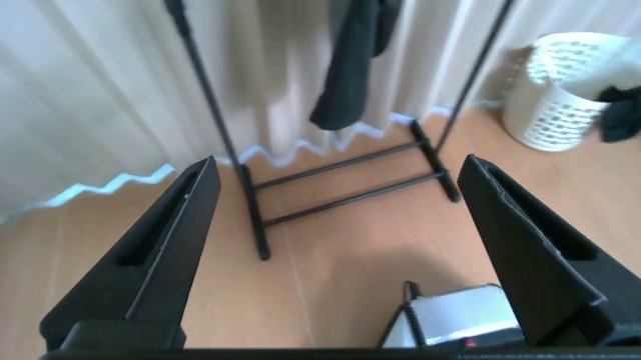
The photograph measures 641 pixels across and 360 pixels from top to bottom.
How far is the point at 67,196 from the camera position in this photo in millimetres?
1295

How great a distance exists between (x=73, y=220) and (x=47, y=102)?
1.731ft

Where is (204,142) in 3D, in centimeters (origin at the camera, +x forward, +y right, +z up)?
(125.5, -43.3, 14.8)

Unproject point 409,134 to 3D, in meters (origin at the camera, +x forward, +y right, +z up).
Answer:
(1.437, 0.400, 0.204)

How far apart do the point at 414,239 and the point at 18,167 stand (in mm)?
1394

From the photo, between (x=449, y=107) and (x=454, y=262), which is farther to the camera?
(x=449, y=107)

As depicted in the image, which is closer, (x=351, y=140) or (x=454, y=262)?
(x=454, y=262)

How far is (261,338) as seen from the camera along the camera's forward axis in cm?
101.5

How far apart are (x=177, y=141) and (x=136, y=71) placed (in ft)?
1.066

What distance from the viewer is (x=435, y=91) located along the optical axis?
1.329 meters

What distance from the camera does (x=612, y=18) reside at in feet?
4.062

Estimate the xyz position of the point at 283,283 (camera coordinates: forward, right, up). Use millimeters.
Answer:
(1111, -115, -348)

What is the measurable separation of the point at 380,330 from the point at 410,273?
0.217 metres

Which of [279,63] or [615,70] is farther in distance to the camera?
[615,70]

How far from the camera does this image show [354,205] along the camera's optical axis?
4.152 ft

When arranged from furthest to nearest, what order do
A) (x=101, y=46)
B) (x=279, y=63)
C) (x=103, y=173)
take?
1. (x=103, y=173)
2. (x=279, y=63)
3. (x=101, y=46)

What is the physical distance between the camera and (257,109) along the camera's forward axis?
115.7cm

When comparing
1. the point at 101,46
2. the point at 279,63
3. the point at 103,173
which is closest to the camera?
the point at 101,46

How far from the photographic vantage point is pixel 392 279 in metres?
1.113

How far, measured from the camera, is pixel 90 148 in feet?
3.692

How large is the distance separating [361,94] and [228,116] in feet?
2.504

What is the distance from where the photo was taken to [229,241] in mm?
1201

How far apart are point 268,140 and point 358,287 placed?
2.085 ft
